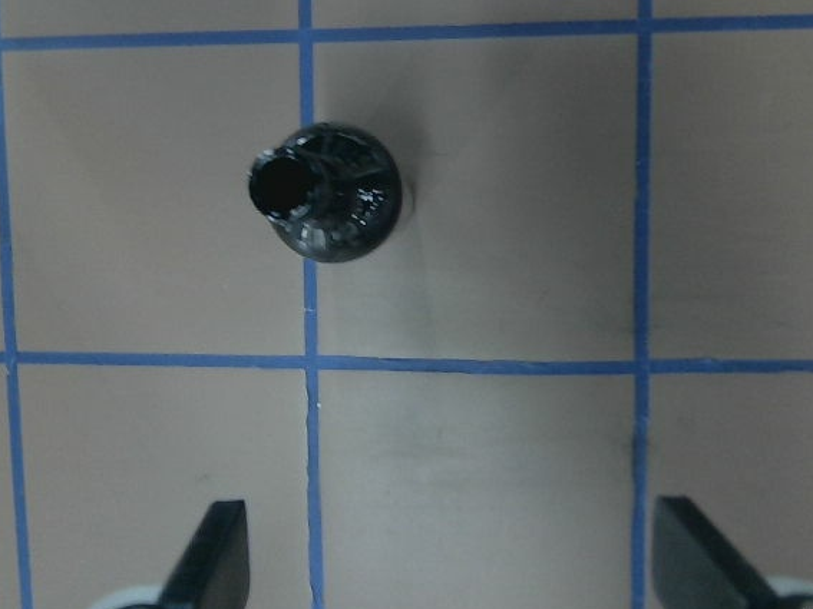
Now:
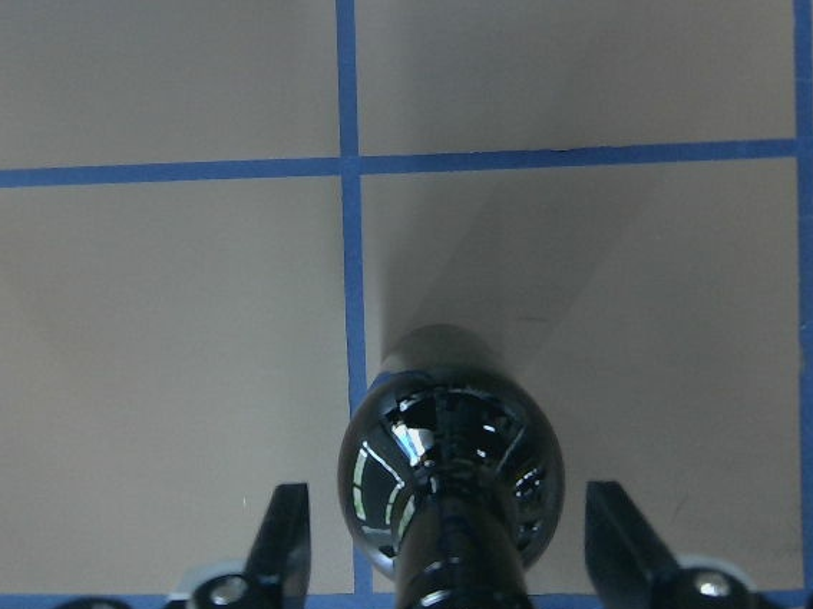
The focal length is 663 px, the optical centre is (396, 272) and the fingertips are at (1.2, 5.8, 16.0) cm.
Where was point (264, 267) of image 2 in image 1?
[241, 110]
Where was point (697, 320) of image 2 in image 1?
[559, 155]
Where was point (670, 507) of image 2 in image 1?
[536, 296]
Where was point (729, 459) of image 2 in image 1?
[579, 260]
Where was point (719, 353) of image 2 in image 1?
[574, 180]
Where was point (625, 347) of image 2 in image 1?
[505, 175]
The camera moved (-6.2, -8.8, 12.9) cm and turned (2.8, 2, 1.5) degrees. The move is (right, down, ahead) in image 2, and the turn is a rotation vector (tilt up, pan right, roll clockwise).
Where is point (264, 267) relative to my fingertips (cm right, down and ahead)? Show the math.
In image 1: (241, 110)
Lens distortion: small
With the camera's turn undone = (241, 110) rotated by (-2.8, -2, -1.5) degrees = (214, 147)
Shift in y = 147 - 267 = -120 px
Pixels from centre = 147 - 272 = -125 px
Depth = (focal length * move down - pixels from centre * move ahead) / shift = (663 * (-8.8) - (-125) * 12.9) / (-120) = (-5834.4 - (-1612.5)) / (-120) = -4221.9 / (-120) = 35.2 cm
Right of the camera = (x - centre x) * depth / focal length = (264 - 396) * 35.2 / 663 = -7.0 cm
Down from the camera = (y - centre y) * depth / focal length = (267 - 272) * 35.2 / 663 = -0.3 cm
Offset = (right, down, depth) - fingertips = (-7.0, -0.3, 35.2) - (1.2, 5.8, 16.0) = (-8.2, -6.1, 19.2) cm
Between the fingers? no
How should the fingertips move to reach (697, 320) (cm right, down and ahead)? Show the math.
In image 1: (559, 155)
Lens distortion: small
With the camera's turn undone = (559, 155) rotated by (-2.8, -2, -1.5) degrees = (531, 185)
Shift in x = 531 - 697 = -166 px
Pixels from centre = 531 - 396 = 135 px
Depth = (focal length * move right - pixels from centre * move ahead) / shift = (663 * (-6.2) - 135 * 12.9) / (-166) = (-4110.6 - 1741.5) / (-166) = -5852.1 / (-166) = 35.3 cm
Right of the camera = (x - centre x) * depth / focal length = (697 - 396) * 35.3 / 663 = 16.0 cm
Down from the camera = (y - centre y) * depth / focal length = (320 - 272) * 35.3 / 663 = 2.6 cm
Offset = (right, down, depth) - fingertips = (16.0, 2.6, 35.3) - (1.2, 5.8, 16.0) = (14.8, -3.2, 19.3) cm
Between the fingers? no
